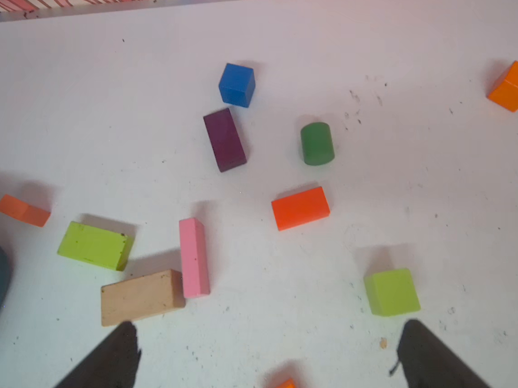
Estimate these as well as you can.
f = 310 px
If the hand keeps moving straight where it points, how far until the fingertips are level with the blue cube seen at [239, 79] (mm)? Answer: 266 millimeters.
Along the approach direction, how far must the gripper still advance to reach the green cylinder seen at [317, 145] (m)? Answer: 0.21 meters.
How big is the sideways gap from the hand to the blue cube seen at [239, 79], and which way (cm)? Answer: Left by 3 centimeters.
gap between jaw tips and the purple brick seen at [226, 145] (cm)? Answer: 23 centimeters.
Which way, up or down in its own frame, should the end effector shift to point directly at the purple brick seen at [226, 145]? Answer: Down.
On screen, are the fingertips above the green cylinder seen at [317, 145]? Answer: No.
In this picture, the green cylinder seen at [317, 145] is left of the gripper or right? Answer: Right.
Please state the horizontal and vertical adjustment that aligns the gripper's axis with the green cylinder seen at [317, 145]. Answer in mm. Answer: Right by 46 millimeters / down by 28 millimeters.
